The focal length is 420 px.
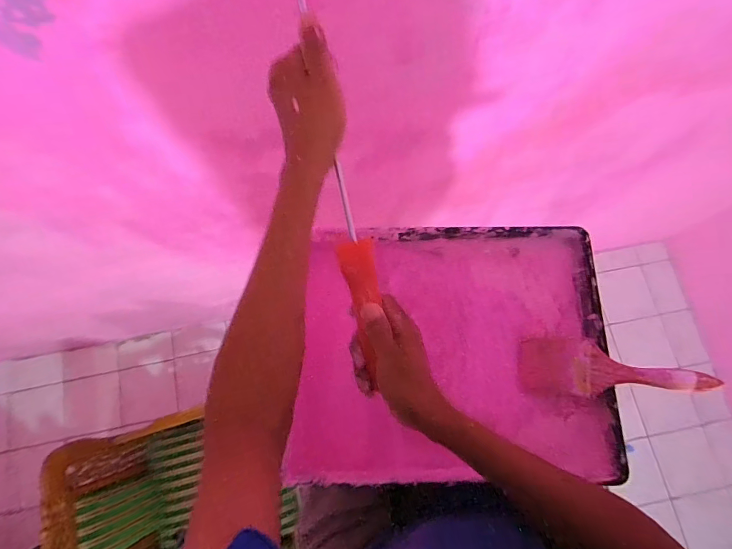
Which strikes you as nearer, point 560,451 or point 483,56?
point 560,451

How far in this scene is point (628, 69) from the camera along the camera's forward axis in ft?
3.338

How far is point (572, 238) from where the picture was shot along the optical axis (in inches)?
19.41

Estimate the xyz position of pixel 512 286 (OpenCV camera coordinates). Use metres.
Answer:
(0.180, 0.015, 0.510)

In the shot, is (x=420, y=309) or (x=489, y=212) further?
(x=489, y=212)

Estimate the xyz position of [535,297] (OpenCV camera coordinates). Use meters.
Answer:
(0.204, 0.028, 0.500)

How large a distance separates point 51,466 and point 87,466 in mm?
107

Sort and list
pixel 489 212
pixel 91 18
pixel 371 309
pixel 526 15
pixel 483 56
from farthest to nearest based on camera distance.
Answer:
pixel 489 212
pixel 483 56
pixel 526 15
pixel 91 18
pixel 371 309

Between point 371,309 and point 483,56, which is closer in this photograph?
point 371,309

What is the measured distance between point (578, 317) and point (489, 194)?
996 mm

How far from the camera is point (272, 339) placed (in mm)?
352

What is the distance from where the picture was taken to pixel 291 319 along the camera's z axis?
1.167 feet

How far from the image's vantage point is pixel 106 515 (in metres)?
1.468

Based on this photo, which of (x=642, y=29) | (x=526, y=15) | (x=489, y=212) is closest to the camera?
(x=526, y=15)

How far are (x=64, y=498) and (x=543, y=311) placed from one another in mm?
1652

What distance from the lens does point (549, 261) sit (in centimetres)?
50.4

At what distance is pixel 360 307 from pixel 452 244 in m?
0.204

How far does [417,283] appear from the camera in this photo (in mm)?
520

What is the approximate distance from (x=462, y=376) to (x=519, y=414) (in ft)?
0.240

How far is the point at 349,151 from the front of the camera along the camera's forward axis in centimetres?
103.7

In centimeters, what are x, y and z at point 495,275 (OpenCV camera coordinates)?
(16.1, 0.2, 51.7)

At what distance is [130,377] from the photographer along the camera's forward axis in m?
2.264

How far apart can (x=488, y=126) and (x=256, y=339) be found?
2.981 ft
